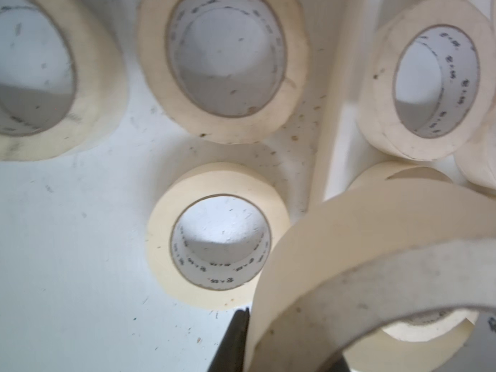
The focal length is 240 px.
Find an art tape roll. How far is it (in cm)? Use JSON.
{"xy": [225, 47], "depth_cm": 19.3}
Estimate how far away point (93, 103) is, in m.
0.155
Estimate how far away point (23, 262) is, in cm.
20.1
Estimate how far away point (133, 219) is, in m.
0.210
